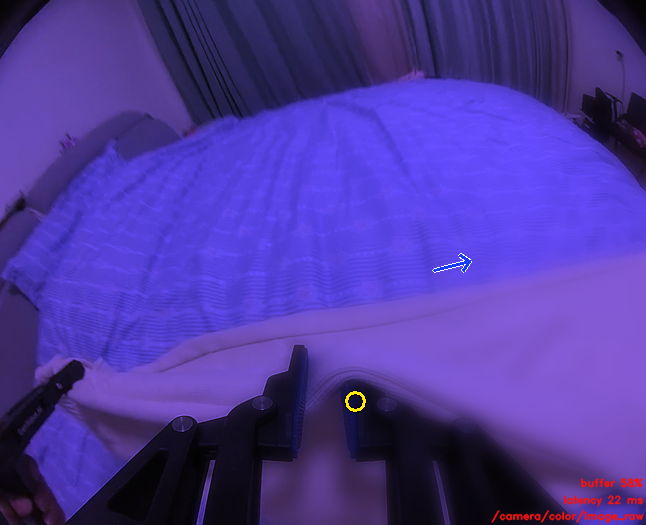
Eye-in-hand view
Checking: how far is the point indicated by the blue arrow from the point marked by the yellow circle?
roughly 28.1 centimeters

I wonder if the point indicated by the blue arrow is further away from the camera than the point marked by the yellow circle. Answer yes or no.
yes

